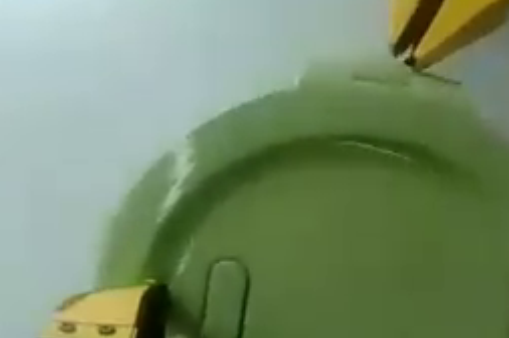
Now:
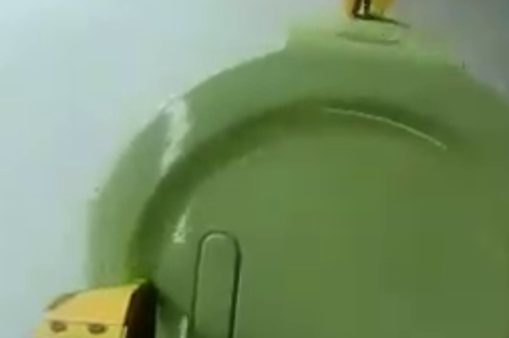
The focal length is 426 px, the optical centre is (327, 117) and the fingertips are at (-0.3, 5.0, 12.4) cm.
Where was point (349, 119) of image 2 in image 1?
[364, 153]
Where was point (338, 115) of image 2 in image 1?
[354, 149]
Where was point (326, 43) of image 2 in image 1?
[340, 81]
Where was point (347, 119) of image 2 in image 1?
[362, 153]
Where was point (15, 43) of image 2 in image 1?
[32, 70]
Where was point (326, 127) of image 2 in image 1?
[343, 160]
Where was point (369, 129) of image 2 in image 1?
[383, 164]
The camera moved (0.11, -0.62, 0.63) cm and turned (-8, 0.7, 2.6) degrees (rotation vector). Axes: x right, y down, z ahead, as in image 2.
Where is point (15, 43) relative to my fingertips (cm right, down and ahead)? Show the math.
Match in image 1: (32, 70)
Lens distortion: too large to triangulate
Estimated depth ≈ 20.7 cm
Right of the camera ≈ -19.2 cm
Down from the camera ≈ -4.6 cm
Offset = (right, down, depth) - fingertips = (-19.2, -4.6, 20.7) - (-0.3, 5.0, 12.4) = (-18.9, -9.6, 8.3) cm
Is that point where the fingertips would close? no
